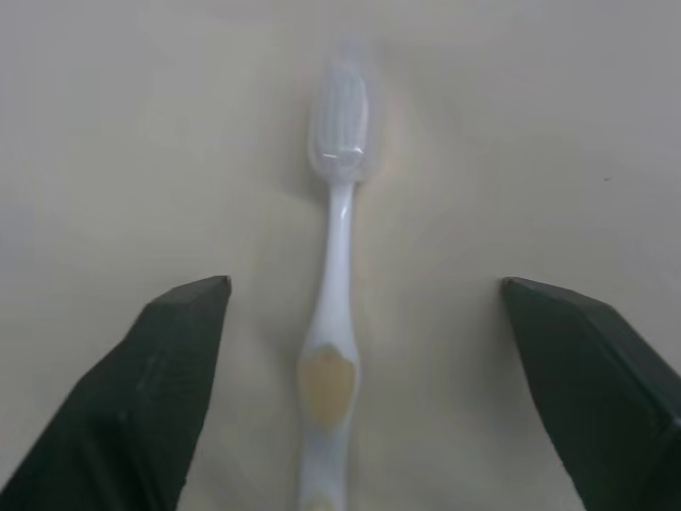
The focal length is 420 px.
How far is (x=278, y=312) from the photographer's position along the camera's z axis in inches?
4.18

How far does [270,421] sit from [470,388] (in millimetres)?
48

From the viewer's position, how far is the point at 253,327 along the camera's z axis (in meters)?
0.11

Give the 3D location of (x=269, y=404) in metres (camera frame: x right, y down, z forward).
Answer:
(-0.017, 0.036, 0.103)

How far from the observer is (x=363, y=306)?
104 mm

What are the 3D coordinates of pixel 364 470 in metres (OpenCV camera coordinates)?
(0.006, 0.050, 0.097)

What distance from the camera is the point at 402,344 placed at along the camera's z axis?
10.0 centimetres

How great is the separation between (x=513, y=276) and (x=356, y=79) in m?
0.06

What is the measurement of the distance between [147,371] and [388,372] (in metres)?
0.06

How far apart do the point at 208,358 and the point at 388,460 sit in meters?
0.05

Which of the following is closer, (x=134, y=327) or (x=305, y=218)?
(x=134, y=327)

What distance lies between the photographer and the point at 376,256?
0.347 feet

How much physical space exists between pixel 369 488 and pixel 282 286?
0.05 meters

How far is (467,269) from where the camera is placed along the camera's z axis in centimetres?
10.0

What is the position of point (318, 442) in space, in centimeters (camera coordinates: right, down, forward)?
(-0.5, 4.2, 9.4)

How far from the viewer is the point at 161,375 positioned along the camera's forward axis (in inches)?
2.44

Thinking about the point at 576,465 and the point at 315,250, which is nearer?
the point at 576,465

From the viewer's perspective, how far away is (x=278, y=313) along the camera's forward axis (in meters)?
0.11

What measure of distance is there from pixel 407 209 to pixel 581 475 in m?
0.07

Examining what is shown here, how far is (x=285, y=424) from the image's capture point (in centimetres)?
10.1

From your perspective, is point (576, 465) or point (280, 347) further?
point (280, 347)
